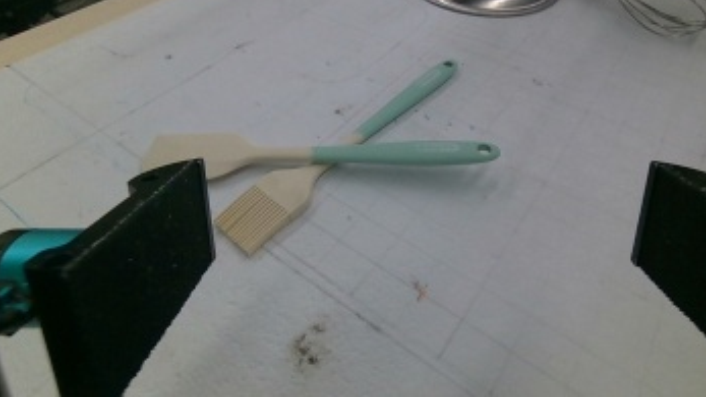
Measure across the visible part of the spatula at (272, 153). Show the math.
True size ≈ 21.0 cm
Edges: (143, 158), (494, 146)
Apparent size = √((494 - 143)² + (158 - 146)²) = 351 px
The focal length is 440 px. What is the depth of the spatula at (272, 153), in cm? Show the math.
Depth = focal length × true size / apparent size = 440 × 21.0 / 351 = 26.3 cm
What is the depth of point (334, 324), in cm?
19.6
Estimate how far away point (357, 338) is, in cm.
19.2
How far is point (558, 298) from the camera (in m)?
0.205
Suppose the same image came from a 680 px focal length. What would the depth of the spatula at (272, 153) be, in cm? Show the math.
Depth = focal length × true size / apparent size = 680 × 21.0 / 351 = 40.7 cm
